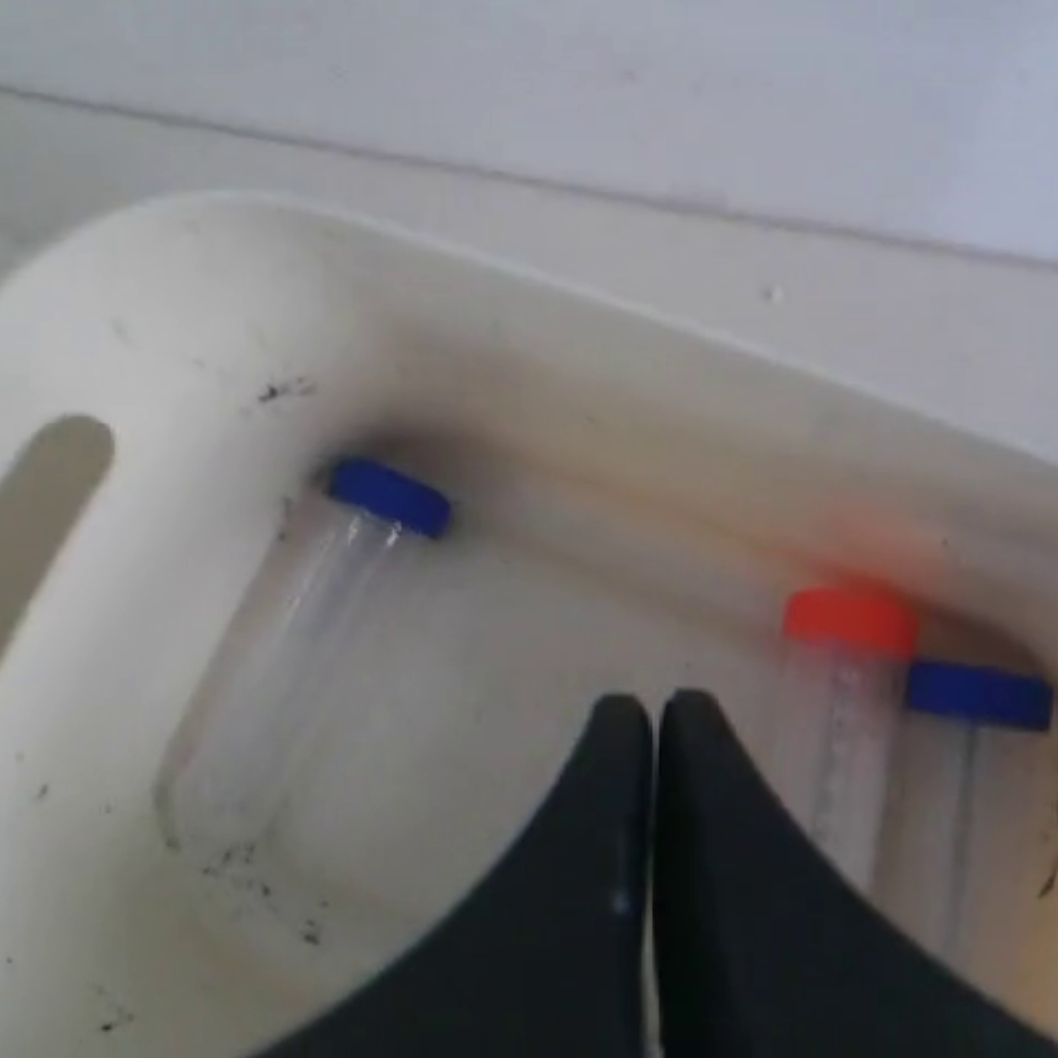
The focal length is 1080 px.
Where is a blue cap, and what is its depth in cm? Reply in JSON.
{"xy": [360, 483], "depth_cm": 30.8}
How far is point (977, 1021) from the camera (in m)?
0.063
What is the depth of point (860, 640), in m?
0.291
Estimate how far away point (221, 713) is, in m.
0.312
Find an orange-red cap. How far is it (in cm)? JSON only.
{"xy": [869, 618], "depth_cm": 29.0}
